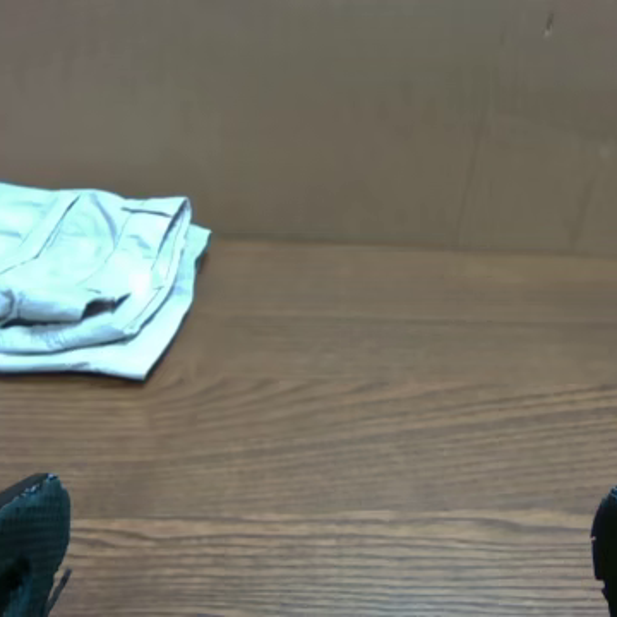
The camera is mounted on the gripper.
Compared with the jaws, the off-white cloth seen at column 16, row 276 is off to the left.
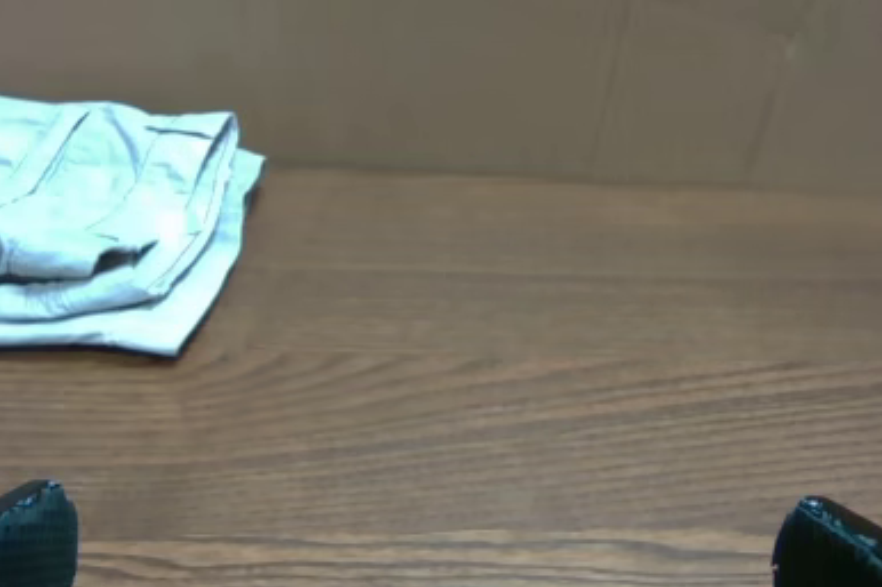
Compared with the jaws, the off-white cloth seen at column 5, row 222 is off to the left.
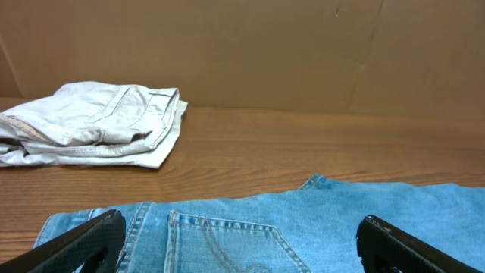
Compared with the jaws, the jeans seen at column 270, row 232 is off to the right.
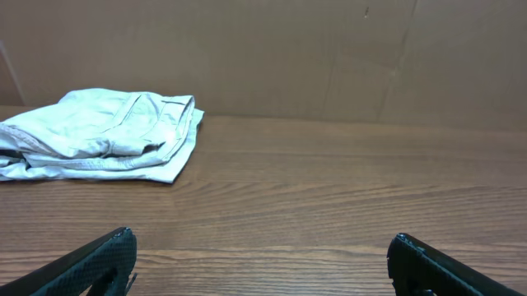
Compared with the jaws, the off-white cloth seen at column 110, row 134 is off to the left.
